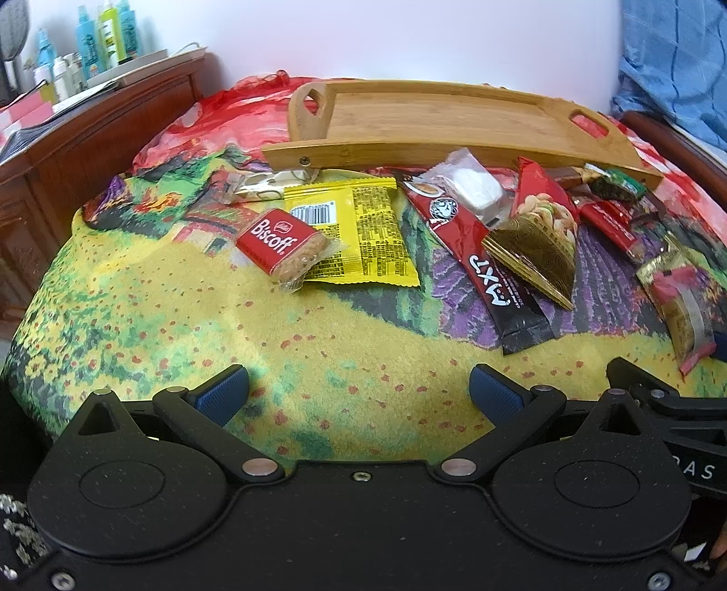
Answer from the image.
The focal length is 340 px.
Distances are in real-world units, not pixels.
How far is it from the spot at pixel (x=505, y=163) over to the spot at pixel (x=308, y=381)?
That's roughly 21.5 centimetres.
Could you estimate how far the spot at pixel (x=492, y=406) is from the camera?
I'd say 11.6 centimetres.
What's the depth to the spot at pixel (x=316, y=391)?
Looks like 14.4 centimetres.
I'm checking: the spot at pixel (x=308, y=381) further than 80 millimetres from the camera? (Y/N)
Y
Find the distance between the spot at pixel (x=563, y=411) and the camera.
About 8.0 centimetres.
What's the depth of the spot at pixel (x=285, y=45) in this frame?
I'd say 58.2 centimetres.
